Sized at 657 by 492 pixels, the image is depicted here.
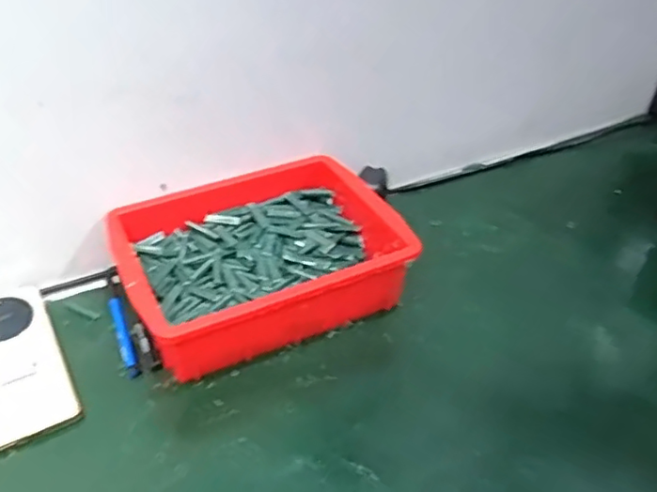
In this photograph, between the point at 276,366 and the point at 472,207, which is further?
the point at 472,207

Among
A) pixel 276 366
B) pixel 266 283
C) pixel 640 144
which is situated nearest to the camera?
pixel 276 366

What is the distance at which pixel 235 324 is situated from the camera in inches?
18.92

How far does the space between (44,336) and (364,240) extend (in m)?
0.31

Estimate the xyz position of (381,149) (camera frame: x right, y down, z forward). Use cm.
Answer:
(9.5, -18.2, 117.9)

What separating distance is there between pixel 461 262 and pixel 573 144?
0.31m

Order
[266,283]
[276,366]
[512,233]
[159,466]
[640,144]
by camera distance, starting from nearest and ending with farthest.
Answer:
1. [159,466]
2. [276,366]
3. [266,283]
4. [512,233]
5. [640,144]

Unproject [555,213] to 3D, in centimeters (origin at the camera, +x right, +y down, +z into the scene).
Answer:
(24.9, -3.5, 71.4)

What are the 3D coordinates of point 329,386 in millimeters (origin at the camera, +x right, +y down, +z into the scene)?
(-1, 117, 506)

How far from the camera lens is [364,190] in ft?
1.98

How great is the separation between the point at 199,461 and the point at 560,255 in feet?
1.42

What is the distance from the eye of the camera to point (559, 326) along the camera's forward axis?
599mm

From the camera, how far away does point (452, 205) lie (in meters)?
0.71

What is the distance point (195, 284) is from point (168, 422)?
0.458ft

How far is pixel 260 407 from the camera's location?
1.591 feet

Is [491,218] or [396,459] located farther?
[491,218]

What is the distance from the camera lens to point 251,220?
0.62 m

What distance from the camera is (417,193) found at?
2.434 ft

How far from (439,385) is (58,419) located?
1.022 ft

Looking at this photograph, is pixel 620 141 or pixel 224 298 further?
pixel 620 141

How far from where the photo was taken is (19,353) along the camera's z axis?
497mm

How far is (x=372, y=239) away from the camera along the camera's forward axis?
611 millimetres

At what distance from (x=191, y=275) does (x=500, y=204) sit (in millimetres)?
360
